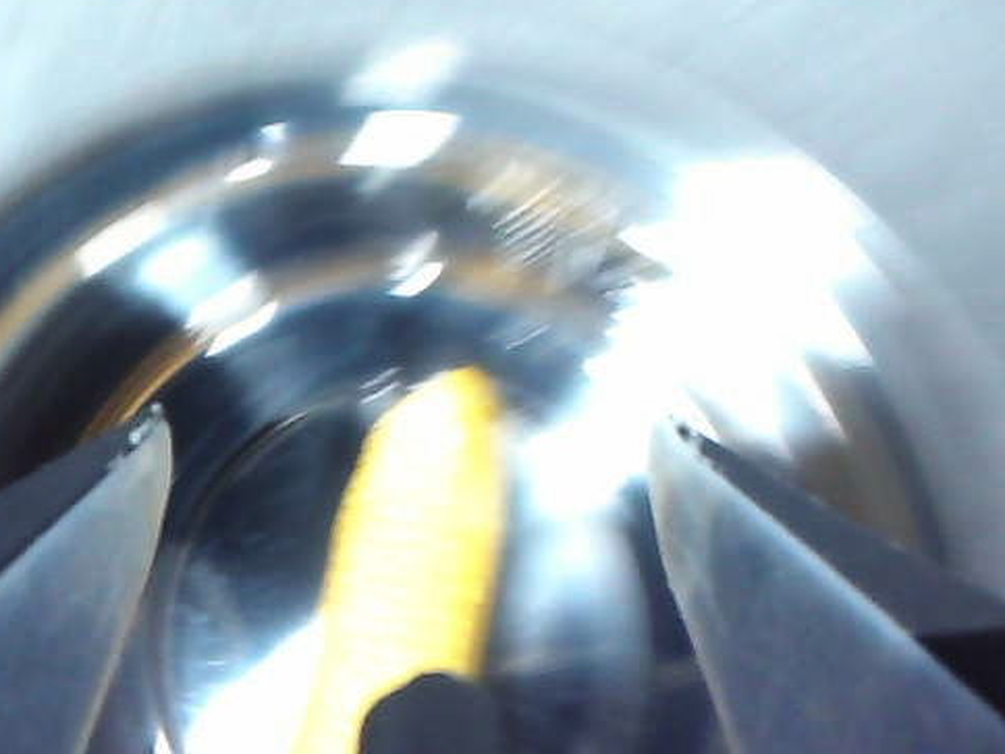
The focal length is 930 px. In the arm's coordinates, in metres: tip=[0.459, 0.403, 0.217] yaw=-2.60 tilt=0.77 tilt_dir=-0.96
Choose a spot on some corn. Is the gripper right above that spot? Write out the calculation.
Corn: at (418, 555)
Going straight down, the gripper lands at: (454, 564)
Gap right in the image ≈ -0.009 m
Gap up in the image ≈ 0.002 m
Image right, in the arm's axes = (cos(yaw), sin(yaw)) = (cos(-2.60), sin(-2.60)) = (-0.857, -0.516)
Image up, in the arm's axes = (-sin(yaw), cos(yaw)) = (0.516, -0.857)
Move = gap right × image right + gap up × image up = -0.009 × (-0.857, -0.516) + 0.002 × (0.516, -0.857) = (0.009, 0.003) m
New position = tip + move = (0.459, 0.403) + (0.009, 0.003) = (0.468, 0.406) m
Distance to move = √(0.009² + 0.003²) = 0.009 m
Lined up (within 0.02 m)? 0.009 < 0.02, so yes
